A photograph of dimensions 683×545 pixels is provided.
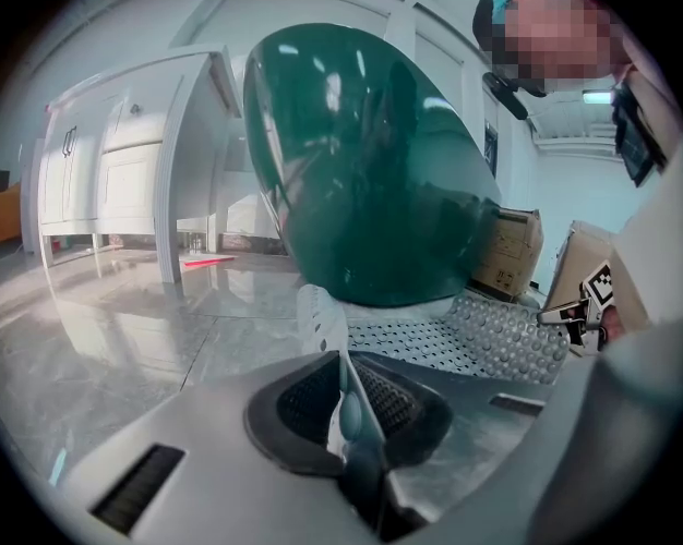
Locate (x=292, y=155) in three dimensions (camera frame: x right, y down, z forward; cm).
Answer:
(-10.4, -25.0, 30.3)

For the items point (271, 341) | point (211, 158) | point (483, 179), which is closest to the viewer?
point (271, 341)

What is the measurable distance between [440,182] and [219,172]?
95.3cm

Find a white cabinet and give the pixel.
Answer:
(124,156)

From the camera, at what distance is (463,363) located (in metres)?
0.278

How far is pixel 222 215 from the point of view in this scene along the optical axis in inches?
28.99

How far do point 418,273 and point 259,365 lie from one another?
461 mm

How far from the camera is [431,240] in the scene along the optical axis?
428 mm

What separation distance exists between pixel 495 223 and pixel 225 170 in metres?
1.384

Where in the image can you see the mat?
(474, 330)

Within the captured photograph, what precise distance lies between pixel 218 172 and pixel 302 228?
0.690 metres

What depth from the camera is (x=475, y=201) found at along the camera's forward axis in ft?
1.444

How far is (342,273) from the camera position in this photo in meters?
0.444

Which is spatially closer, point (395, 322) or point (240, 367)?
point (240, 367)

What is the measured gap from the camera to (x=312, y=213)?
1.216 ft

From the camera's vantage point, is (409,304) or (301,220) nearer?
(301,220)

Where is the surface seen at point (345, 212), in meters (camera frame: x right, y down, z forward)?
(0.008, -0.133, 0.352)

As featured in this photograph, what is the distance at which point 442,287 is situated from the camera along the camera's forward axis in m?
0.573

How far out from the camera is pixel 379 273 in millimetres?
436
